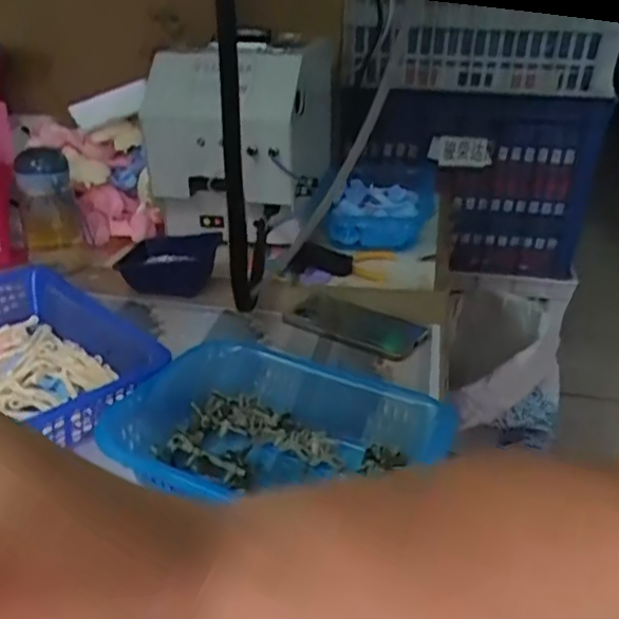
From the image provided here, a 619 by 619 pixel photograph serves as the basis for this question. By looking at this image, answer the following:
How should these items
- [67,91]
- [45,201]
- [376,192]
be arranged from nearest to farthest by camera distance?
[45,201] → [376,192] → [67,91]

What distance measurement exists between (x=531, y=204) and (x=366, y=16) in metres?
0.54

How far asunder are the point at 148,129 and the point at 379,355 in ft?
1.48

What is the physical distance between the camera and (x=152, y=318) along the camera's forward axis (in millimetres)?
786

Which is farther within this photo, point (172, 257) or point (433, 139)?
point (433, 139)

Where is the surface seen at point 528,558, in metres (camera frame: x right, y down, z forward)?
(0.081, 0.092, 0.240)

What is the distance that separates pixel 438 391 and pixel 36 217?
1.900 feet

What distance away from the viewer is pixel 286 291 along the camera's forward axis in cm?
85.3

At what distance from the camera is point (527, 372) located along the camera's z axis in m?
1.06

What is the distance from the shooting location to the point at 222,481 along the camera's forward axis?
1.720 feet

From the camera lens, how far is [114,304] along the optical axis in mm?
809

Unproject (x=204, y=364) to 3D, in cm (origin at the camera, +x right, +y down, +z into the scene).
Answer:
(-10.0, 5.3, 61.9)

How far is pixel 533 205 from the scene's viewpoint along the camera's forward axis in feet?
4.50

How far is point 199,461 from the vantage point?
0.54m

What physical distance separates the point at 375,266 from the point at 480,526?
2.250 ft

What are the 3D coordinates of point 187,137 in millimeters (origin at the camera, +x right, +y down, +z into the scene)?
(-162, -228, 864)

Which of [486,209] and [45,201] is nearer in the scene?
[45,201]

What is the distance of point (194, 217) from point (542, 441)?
0.68 m

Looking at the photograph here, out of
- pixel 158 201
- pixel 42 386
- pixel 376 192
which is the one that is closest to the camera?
pixel 42 386

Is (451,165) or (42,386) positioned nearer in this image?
(42,386)

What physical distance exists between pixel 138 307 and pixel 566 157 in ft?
3.34

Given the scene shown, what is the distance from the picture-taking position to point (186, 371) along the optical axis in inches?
24.49

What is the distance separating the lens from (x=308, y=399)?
1.966 feet
